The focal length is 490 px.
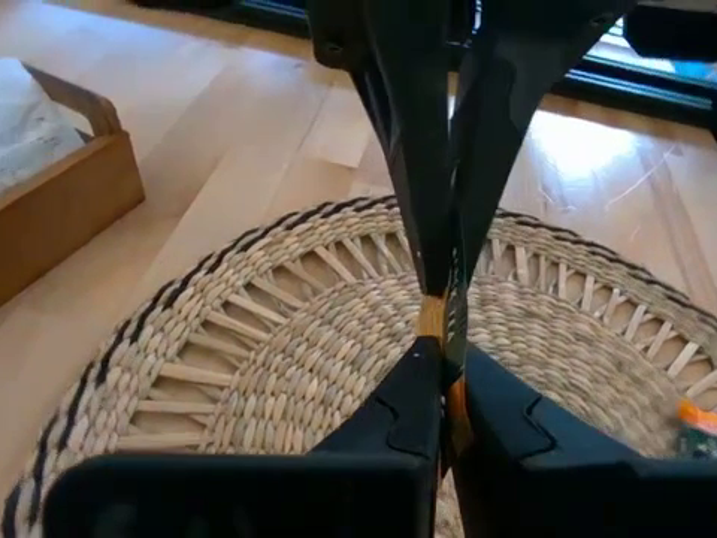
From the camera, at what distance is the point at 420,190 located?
0.358 feet

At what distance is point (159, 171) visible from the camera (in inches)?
13.01

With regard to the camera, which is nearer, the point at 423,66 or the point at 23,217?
the point at 423,66

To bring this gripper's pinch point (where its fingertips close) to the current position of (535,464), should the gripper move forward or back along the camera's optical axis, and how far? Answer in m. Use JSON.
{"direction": "back", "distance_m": 0.055}

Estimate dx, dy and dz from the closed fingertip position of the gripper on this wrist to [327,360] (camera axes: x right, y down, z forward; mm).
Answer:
(-30, 25, 131)

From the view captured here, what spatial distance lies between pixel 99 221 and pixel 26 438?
0.126 m

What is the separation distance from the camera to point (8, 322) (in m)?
0.239

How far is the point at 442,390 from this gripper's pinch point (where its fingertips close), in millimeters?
24

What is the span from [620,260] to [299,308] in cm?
21.1

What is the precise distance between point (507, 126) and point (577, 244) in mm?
236

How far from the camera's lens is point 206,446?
0.676ft

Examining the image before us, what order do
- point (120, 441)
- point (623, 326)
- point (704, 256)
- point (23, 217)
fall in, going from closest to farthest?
1. point (120, 441)
2. point (23, 217)
3. point (623, 326)
4. point (704, 256)

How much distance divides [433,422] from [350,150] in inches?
13.01

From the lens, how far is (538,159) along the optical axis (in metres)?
0.398

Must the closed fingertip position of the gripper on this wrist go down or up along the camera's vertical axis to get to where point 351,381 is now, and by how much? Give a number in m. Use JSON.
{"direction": "down", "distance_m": 0.034}

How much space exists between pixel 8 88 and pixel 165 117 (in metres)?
0.131

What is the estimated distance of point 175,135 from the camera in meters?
0.361

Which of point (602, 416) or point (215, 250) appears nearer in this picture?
point (602, 416)

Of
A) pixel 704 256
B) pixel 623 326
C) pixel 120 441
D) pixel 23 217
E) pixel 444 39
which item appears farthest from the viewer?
pixel 704 256

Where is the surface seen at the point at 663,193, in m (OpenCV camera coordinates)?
(0.253, -0.063, 0.387)

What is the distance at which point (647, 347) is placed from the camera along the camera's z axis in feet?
0.878

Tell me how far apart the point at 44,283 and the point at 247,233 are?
10.7 centimetres

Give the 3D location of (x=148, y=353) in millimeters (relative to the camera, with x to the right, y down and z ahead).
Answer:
(-100, 40, 234)

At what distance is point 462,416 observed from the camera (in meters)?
0.076

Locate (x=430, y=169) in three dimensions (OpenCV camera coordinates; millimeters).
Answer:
(16, -22, 109)

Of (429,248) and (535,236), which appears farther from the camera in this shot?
(535,236)

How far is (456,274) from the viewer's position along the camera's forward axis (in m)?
0.111
